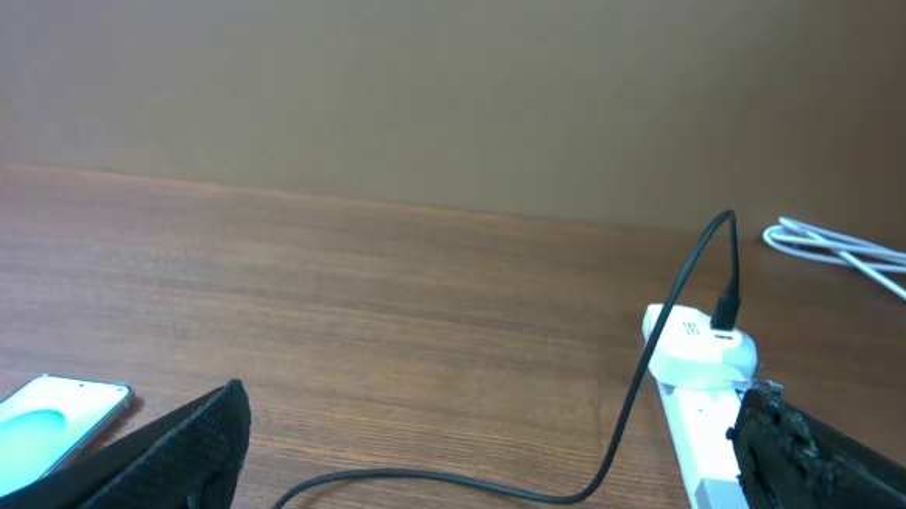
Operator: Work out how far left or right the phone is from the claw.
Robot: Left 26.1 cm.
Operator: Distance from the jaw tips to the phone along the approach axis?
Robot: About 15.2 cm.
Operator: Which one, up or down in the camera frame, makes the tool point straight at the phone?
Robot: Down.
